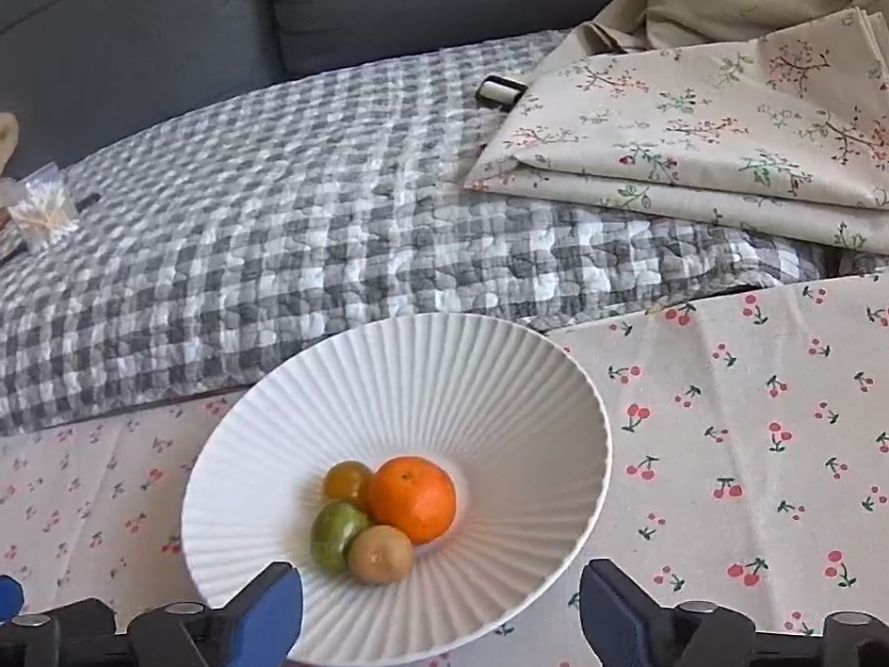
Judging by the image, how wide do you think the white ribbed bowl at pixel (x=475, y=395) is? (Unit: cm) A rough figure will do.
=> 21 cm.
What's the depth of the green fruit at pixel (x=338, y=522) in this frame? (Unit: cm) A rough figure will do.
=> 32 cm.
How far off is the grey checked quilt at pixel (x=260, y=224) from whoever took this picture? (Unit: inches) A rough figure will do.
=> 20 in.
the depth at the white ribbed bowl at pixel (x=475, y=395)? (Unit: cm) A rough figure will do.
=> 38 cm.
